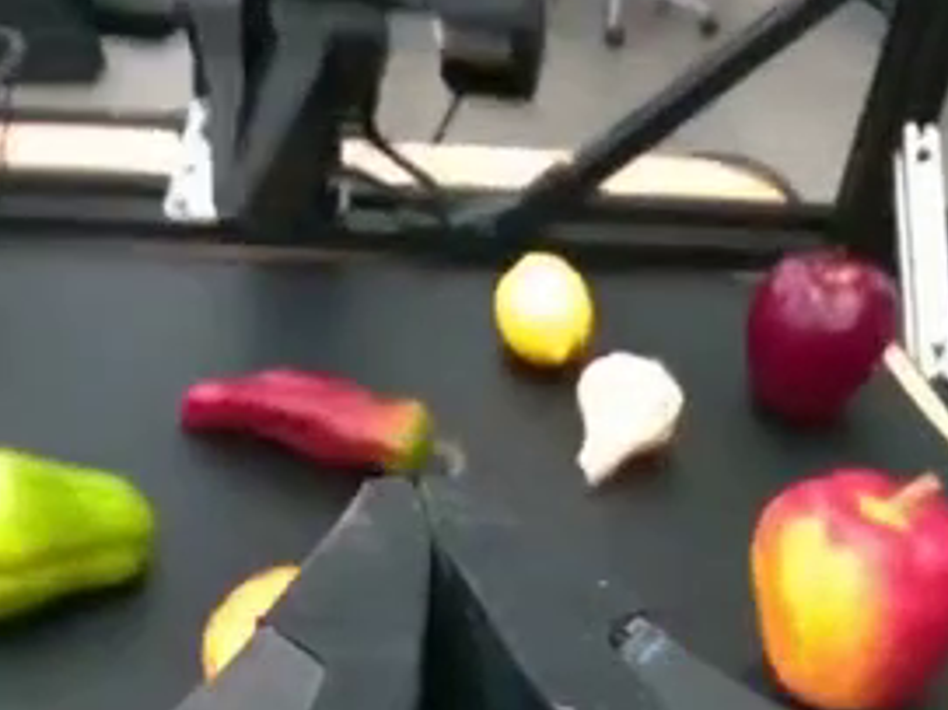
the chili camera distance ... 0.533 m
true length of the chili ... 0.120 m
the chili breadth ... 0.040 m
